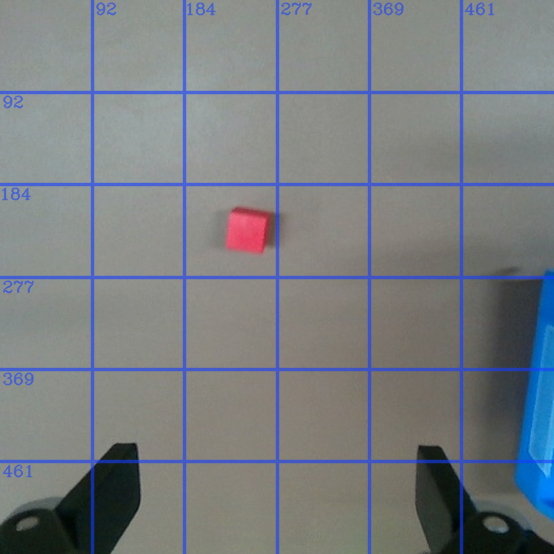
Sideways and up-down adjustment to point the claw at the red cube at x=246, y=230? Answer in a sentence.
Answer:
To face the red cube at x=246, y=230 head-on, the hand should translate 4.5 cm left and 9.9 cm up.
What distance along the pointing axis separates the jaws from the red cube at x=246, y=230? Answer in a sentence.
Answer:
The approach depth from the fingertips to the red cube at x=246, y=230 is about 26.5 cm.
